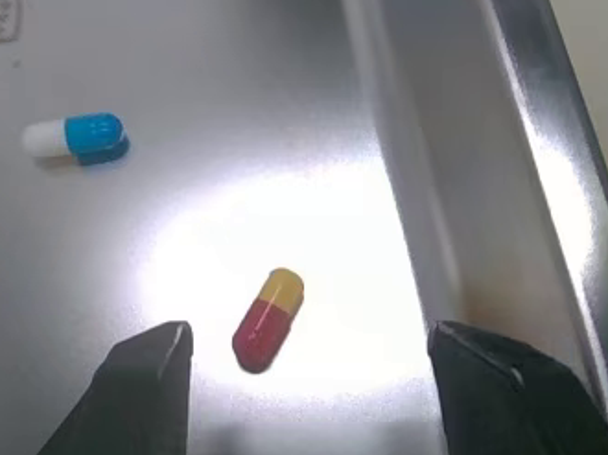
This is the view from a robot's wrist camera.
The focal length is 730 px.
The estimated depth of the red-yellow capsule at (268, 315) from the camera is 0.127 metres.
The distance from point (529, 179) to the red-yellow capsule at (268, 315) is 0.049 metres.
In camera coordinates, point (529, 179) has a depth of 0.120 metres.
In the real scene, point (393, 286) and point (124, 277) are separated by 0.050 metres, point to point.
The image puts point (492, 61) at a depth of 0.128 metres.
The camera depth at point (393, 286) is 0.134 metres.
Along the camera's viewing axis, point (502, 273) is 0.126 metres out.
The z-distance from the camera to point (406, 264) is 0.136 metres.
